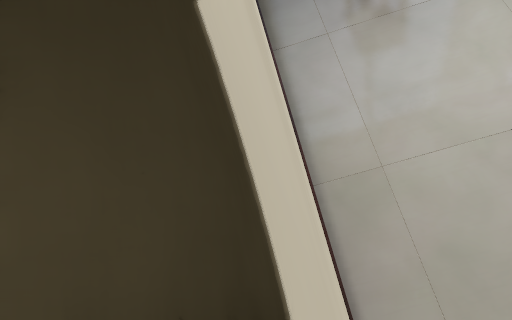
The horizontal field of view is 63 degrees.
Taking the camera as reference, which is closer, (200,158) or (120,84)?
(120,84)

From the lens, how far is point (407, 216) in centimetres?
155.8

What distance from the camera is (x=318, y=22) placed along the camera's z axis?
2146 millimetres

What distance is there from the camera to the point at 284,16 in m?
2.227

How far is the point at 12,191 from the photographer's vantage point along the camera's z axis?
0.149m

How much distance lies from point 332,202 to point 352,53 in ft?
2.554

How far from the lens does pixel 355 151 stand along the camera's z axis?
174.0 centimetres

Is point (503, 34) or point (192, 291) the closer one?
point (192, 291)

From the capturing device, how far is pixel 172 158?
342 millimetres

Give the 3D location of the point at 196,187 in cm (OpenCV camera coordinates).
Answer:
(-5.6, 2.6, 38.8)

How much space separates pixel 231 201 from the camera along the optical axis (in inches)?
20.91

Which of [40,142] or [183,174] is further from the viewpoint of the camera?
[183,174]

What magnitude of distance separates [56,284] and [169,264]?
11.7cm

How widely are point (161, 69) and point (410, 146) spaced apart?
1.489 m

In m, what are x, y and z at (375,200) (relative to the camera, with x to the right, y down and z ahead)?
(0.466, 0.158, 1.617)

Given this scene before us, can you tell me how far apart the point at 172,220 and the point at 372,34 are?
1.947 metres

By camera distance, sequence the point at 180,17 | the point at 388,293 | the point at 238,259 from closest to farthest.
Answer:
the point at 238,259 < the point at 180,17 < the point at 388,293

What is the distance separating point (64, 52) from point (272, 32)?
2.079m

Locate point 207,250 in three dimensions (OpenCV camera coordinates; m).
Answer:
(-0.043, 0.080, 0.364)

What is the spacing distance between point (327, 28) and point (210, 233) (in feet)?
6.290

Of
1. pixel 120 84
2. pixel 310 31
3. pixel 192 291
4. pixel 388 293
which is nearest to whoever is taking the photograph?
pixel 120 84

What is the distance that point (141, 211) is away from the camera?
9.92 inches

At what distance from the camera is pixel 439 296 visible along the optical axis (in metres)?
1.403
